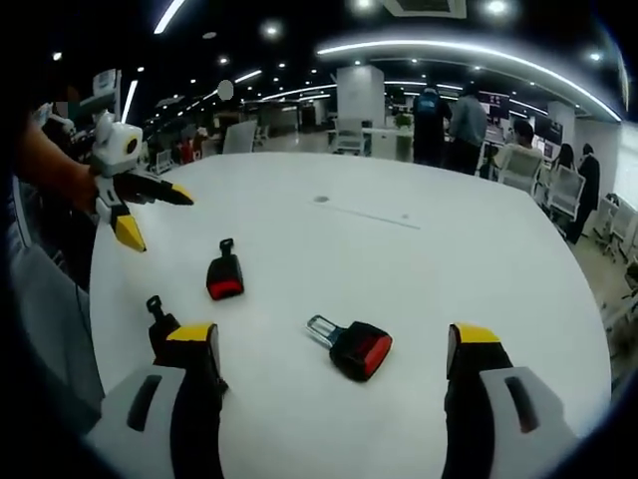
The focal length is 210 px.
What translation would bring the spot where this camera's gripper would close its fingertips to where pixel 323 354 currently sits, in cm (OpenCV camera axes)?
(-0.6, 5.9, 6.5)

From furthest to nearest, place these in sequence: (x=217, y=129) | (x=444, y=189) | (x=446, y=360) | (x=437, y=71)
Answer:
(x=217, y=129), (x=437, y=71), (x=444, y=189), (x=446, y=360)

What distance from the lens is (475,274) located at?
27.1 cm

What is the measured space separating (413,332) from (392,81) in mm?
5000

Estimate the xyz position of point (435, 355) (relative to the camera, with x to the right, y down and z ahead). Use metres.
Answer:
(0.115, 0.125, 0.173)

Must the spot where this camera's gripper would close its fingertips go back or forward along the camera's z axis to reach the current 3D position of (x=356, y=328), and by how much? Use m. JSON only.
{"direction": "forward", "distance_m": 0.061}

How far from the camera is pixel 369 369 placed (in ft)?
0.509

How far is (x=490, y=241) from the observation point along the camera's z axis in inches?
13.58

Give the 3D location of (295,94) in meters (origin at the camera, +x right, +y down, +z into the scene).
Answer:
(-0.747, -3.602, 4.460)

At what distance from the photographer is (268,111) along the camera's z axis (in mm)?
4742

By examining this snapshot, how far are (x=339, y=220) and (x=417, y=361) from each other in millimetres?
323

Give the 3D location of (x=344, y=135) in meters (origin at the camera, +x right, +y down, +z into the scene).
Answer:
(0.236, -1.221, 2.346)

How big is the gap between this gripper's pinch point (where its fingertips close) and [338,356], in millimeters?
65

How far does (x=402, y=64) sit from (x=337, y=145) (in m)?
2.957

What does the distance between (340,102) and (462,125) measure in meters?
2.757

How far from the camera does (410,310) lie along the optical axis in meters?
0.231

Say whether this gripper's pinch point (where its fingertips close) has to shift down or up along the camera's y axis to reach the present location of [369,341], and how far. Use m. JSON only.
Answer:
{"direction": "down", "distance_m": 0.035}

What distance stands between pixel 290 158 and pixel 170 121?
5.206 metres

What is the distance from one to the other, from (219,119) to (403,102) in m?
4.528

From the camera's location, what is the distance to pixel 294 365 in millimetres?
179

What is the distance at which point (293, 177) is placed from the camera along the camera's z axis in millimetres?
734

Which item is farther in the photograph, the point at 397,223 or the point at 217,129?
the point at 217,129

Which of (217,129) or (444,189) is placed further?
(217,129)

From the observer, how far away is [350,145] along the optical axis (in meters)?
2.372

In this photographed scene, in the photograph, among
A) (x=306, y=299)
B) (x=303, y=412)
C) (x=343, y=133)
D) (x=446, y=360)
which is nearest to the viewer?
(x=303, y=412)

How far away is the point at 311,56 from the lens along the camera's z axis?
126.65 inches

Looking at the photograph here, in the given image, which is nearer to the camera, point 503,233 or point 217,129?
point 503,233
